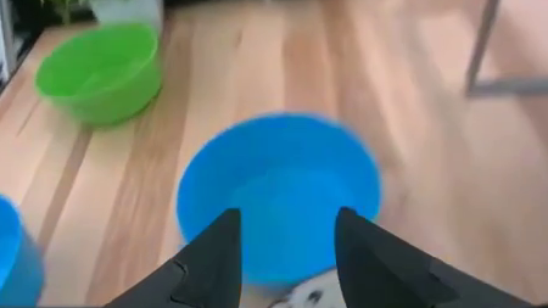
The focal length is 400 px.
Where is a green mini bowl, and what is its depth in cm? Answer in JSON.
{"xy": [98, 79], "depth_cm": 40.9}
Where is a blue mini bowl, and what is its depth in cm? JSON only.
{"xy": [285, 168], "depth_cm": 29.4}
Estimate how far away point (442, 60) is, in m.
0.341
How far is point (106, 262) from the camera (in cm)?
27.0
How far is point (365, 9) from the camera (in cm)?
41.2
